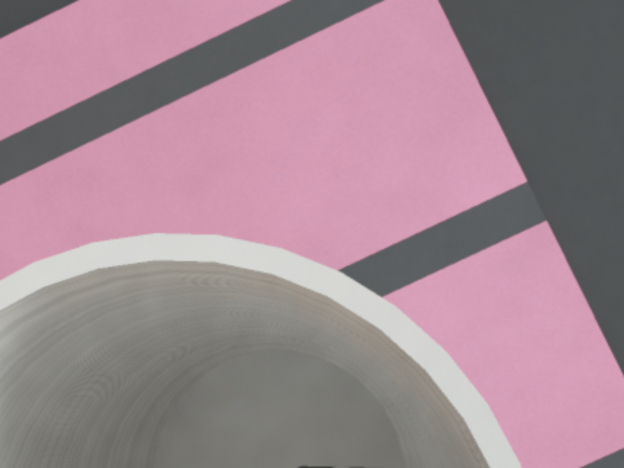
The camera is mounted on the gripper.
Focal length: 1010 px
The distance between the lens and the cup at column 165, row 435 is 206 millimeters.
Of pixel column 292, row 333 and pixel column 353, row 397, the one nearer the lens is pixel column 292, row 333.
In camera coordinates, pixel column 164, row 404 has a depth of 199 millimeters.
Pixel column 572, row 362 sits 204 millimeters from the camera.
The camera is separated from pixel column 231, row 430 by 204 millimeters.
